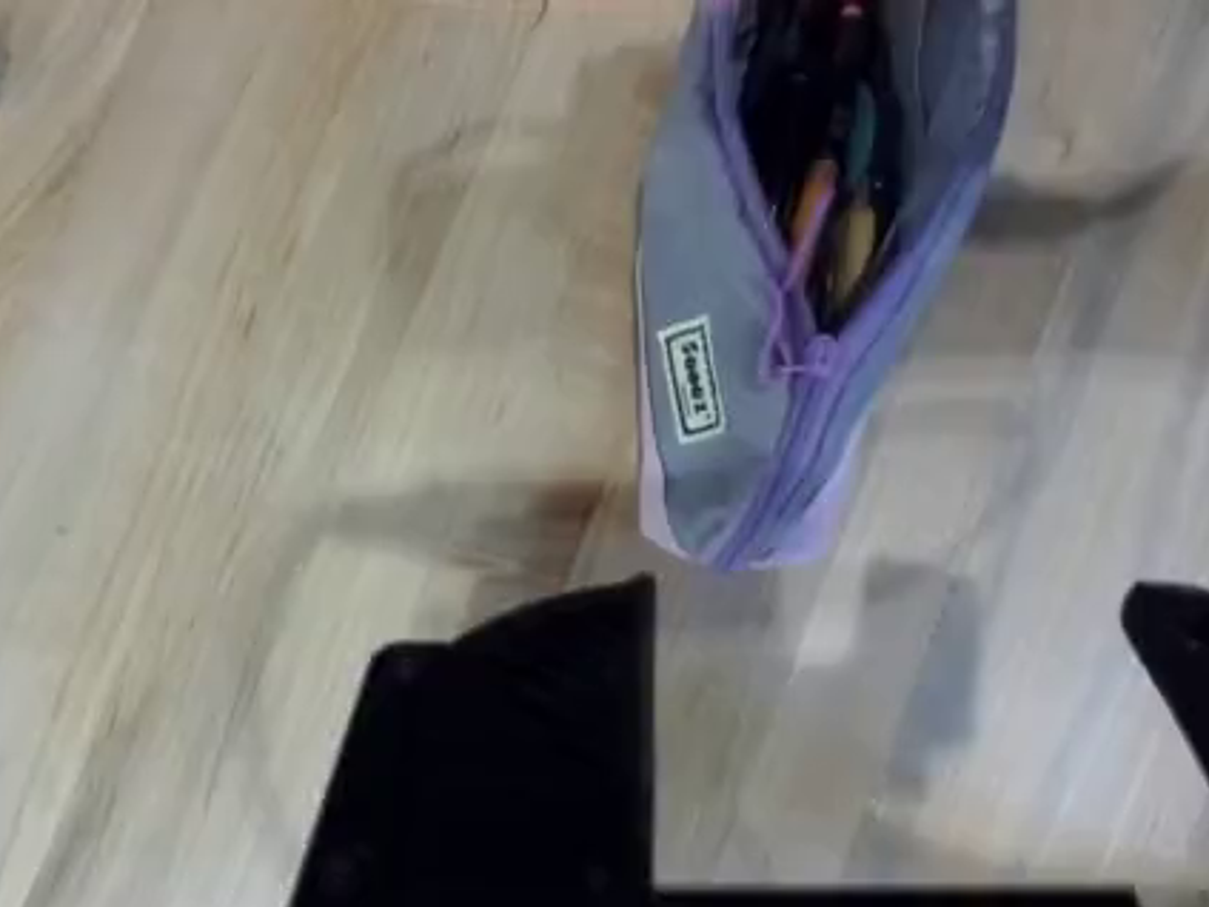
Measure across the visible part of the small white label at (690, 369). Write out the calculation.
True size ≈ 3.8 cm
Endpoints: (683, 323), (702, 439)
Size in the image = √((702 - 683)² + (439 - 323)²) = 118 px
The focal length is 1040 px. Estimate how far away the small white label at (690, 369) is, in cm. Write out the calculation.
Depth = focal length × true size / size in the image = 1040 × 3.8 / 118 = 33.5 cm
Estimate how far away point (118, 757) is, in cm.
37.8
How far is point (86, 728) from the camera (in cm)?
37.8
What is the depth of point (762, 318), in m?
0.318
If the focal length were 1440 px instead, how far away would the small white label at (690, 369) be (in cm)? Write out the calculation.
Depth = focal length × true size / size in the image = 1440 × 3.8 / 118 = 46.4 cm
